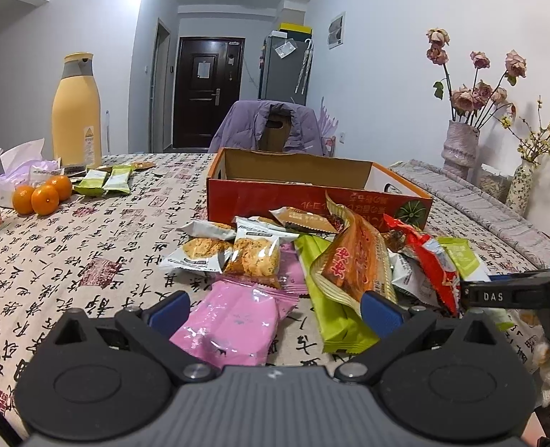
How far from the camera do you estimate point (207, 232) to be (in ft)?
0.938

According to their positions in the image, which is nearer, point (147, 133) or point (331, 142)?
point (331, 142)

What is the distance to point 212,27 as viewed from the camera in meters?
3.696

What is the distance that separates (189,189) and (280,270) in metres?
0.304

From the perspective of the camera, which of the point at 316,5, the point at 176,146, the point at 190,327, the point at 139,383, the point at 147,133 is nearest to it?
the point at 139,383

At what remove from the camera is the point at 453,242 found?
0.966 ft

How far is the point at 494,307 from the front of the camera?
0.572ft

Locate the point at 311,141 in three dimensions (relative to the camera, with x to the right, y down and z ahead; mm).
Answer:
(191, -432, 1354)

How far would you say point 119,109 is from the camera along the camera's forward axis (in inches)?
88.97

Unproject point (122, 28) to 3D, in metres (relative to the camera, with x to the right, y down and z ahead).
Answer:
(-1.565, -2.016, 1.864)

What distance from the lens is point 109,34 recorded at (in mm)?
1850

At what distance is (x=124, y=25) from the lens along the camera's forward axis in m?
1.860

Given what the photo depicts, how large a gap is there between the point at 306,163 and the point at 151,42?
3.341 meters

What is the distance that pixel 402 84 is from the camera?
1.232 meters

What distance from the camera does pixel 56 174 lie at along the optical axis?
1.276ft

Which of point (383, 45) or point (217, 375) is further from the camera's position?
point (383, 45)

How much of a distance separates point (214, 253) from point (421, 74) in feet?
4.525

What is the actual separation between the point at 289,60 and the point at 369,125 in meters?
1.787

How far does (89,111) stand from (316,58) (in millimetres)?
2816

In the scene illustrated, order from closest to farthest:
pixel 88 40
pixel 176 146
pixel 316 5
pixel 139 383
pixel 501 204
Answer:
pixel 139 383 < pixel 501 204 < pixel 88 40 < pixel 316 5 < pixel 176 146

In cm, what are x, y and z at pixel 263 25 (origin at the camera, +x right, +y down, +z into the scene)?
(-20.1, -351.7, 382.7)

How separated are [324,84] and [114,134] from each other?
224.3 cm

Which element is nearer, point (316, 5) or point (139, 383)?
point (139, 383)
